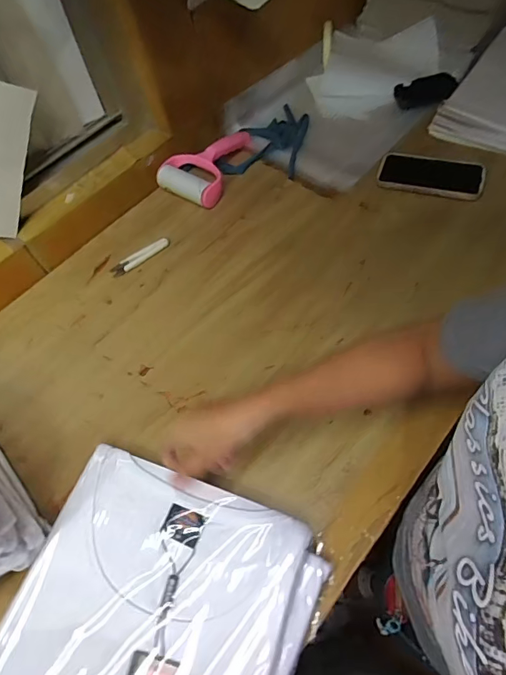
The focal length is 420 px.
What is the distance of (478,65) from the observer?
776 mm

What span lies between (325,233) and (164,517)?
1.507 feet

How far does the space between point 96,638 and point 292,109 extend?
874 millimetres

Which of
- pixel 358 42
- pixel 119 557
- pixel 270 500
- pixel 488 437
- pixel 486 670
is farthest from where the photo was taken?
pixel 358 42

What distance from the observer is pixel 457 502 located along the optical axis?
1.033 feet

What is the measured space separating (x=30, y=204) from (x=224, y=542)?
56.5cm

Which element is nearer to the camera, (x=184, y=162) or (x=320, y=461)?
(x=320, y=461)

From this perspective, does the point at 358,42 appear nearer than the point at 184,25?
No

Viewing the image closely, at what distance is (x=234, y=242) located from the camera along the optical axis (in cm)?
67.2

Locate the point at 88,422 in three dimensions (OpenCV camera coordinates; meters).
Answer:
(-0.214, 0.111, 0.546)

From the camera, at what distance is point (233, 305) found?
617mm

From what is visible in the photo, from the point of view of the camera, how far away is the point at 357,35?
0.902m

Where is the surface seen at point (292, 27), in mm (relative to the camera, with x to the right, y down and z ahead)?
(83, -651, 883)

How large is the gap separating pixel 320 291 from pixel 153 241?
28.3cm

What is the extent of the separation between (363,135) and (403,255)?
301 millimetres

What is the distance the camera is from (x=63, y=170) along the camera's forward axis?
681mm

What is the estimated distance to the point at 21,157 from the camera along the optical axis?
1.881ft

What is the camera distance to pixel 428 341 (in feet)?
1.388

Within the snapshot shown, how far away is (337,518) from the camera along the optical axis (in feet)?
1.486

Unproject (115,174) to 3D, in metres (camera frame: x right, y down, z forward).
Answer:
(-0.229, -0.271, 0.698)

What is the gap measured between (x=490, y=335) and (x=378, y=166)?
18.71 inches

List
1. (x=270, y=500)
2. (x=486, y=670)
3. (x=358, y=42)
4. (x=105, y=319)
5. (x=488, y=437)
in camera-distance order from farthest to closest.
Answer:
(x=358, y=42)
(x=105, y=319)
(x=270, y=500)
(x=488, y=437)
(x=486, y=670)

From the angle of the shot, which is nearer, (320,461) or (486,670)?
(486,670)
